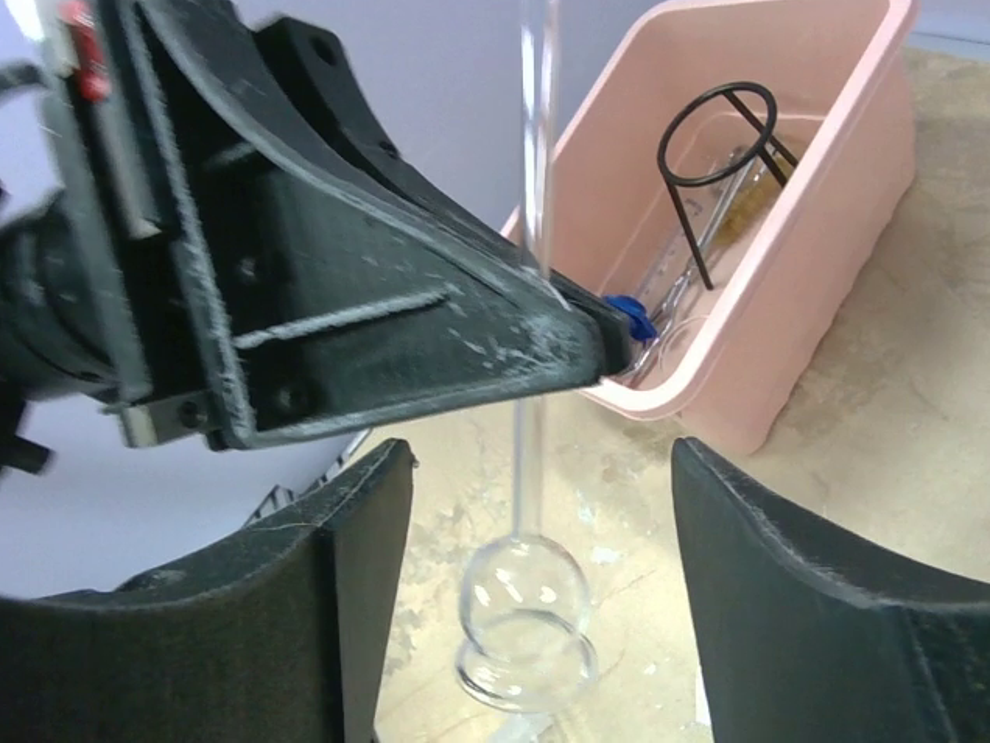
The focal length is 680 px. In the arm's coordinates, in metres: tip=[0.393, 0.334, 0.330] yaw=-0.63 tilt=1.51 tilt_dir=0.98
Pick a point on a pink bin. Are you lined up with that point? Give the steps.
Pink bin: at (813, 45)
Going straight down, the gripper lands at: (540, 449)
Gap right in the picture ≈ 0.081 m
Gap up in the picture ≈ 0.360 m
Picture right, in the arm's axes = (cos(yaw), sin(yaw)) = (cos(-0.63), sin(-0.63)) = (0.808, -0.589)
Picture up, in the arm's axes = (-sin(yaw), cos(yaw)) = (0.589, 0.808)
Move = gap right · picture right + gap up · picture up = 0.081 · (0.808, -0.589) + 0.360 · (0.589, 0.808) = (0.277, 0.243) m
New position = tip + move = (0.393, 0.334) + (0.277, 0.243) = (0.670, 0.577) m
Length of the move = √(0.277² + 0.243²) = 0.368 m
Lined up (within 0.02 m)? 0.368 ≥ 0.02, so no
